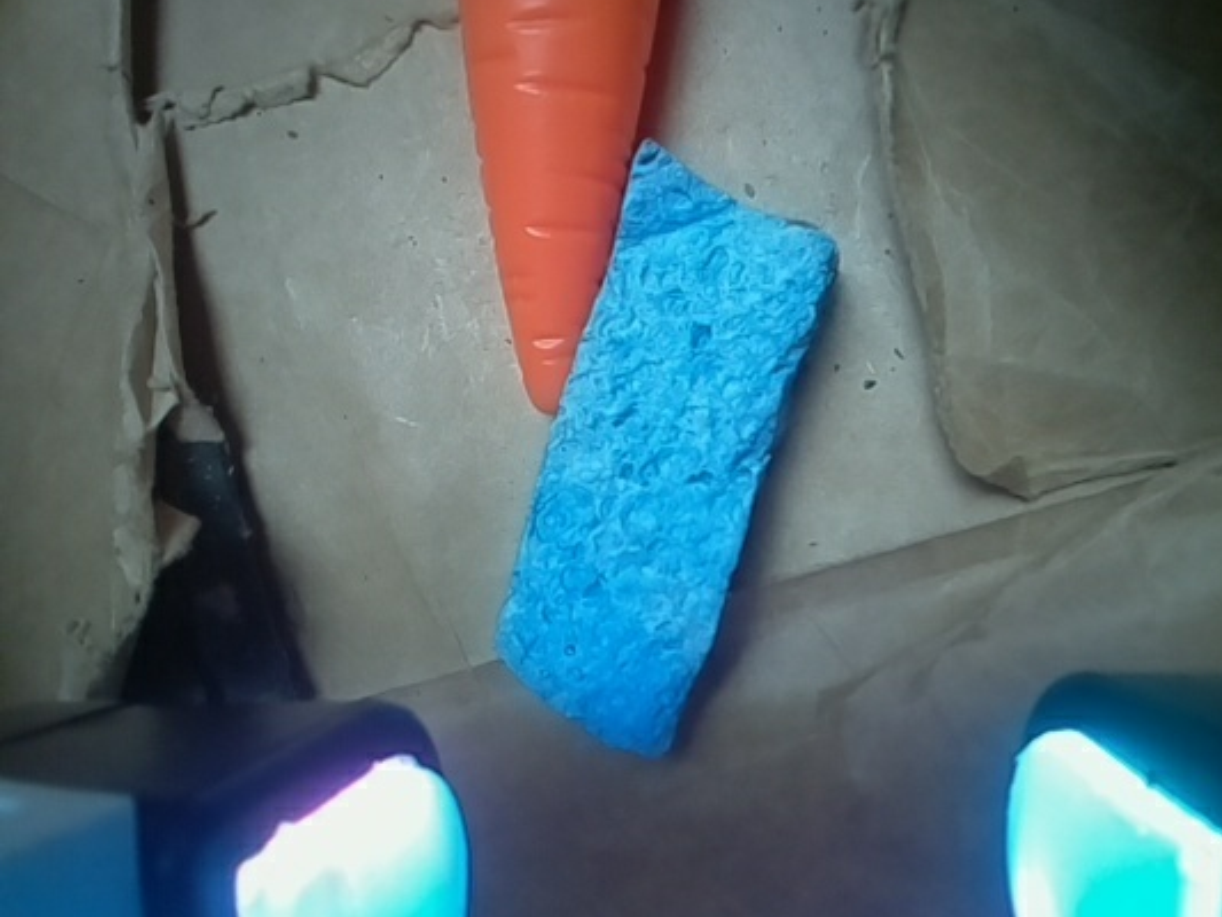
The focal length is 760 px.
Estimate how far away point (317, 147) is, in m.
0.107
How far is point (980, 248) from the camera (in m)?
0.100
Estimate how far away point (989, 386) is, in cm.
10.1
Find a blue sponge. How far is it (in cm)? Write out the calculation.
Location: (705, 317)
Opposite edges: (568, 714), (738, 205)
Size in pixels = sqrt((738 - 568)**2 + (714 - 205)**2) = 537 px
Real size ~ 6.4 cm
Depth = focal length * real size / size in pixels = 760 * 6.4 / 537 = 9.1 cm
